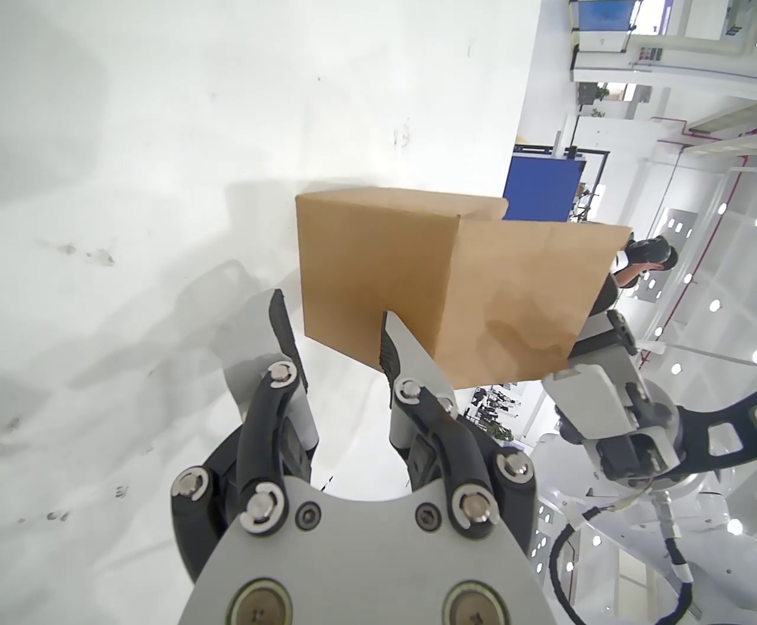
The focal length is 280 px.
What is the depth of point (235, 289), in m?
0.121
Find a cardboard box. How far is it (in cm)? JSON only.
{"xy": [498, 298], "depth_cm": 11.8}
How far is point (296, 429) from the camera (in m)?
0.086
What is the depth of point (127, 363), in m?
0.093
